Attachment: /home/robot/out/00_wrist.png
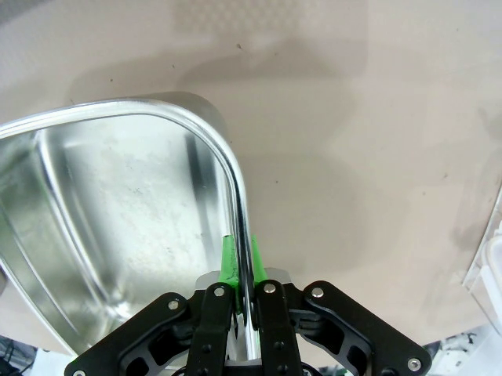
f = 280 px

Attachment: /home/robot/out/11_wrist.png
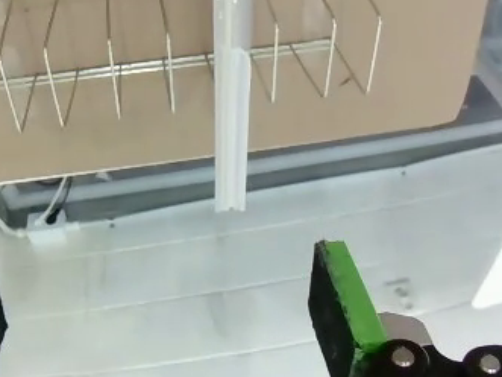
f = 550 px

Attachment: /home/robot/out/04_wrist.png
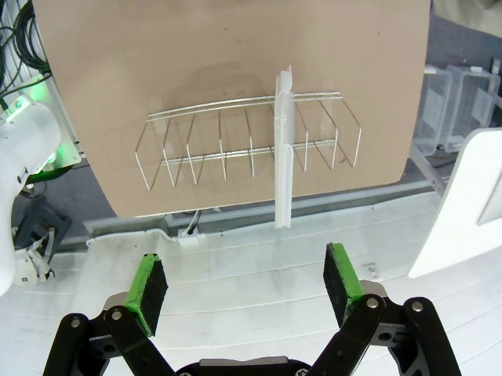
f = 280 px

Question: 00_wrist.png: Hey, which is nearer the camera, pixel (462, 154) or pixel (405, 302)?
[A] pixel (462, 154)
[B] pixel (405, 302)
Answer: [A] pixel (462, 154)

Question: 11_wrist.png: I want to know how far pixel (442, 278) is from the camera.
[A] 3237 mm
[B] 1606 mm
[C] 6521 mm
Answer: [B] 1606 mm

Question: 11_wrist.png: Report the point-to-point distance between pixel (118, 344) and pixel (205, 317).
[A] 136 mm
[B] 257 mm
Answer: [B] 257 mm

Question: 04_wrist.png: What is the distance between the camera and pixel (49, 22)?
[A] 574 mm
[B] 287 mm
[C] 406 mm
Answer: [B] 287 mm

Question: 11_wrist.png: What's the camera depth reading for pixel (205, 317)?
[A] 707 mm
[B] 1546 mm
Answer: [B] 1546 mm

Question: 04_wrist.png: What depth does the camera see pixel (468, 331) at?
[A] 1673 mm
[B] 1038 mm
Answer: [B] 1038 mm

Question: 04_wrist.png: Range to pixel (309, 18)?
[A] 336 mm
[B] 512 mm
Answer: [A] 336 mm

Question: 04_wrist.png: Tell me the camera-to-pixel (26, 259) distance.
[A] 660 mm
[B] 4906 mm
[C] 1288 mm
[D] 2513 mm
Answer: [C] 1288 mm

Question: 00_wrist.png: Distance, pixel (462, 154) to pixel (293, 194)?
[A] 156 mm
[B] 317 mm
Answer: [A] 156 mm

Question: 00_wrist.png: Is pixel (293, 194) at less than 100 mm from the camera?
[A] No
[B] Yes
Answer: [A] No

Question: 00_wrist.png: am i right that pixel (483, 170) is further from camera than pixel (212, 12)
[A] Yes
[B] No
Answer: [A] Yes

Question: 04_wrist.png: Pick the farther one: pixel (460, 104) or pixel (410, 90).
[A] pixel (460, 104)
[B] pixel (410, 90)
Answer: [A] pixel (460, 104)

